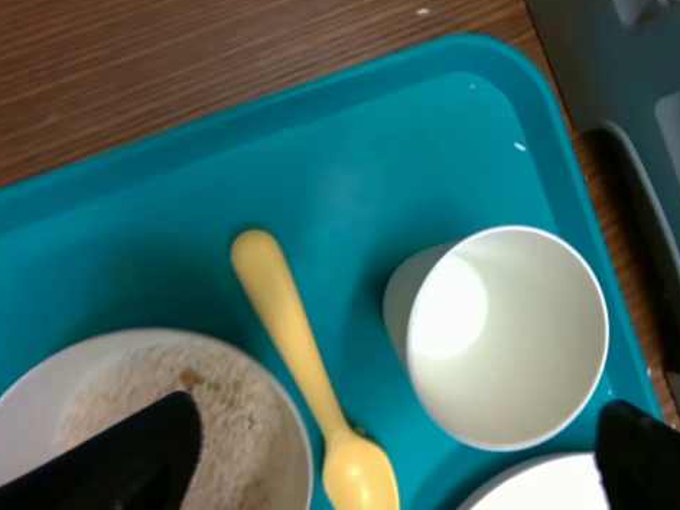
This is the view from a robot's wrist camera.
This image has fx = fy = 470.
Query: Which would be the incorrect pick if the instruction was 'take the one on the left in this view', the yellow spoon located at (358, 476) or the white cup located at (495, 308)?
Result: The white cup.
Query: If this photo were printed on thin paper and held up to a light, would the yellow spoon located at (358, 476) look to the right or left of the white cup located at (495, 308) when seen from the front?
Result: Left.
Query: In a top-to-bottom list of what's in the photo, would the yellow spoon located at (358, 476) be placed after the white cup located at (495, 308)?
Result: Yes.
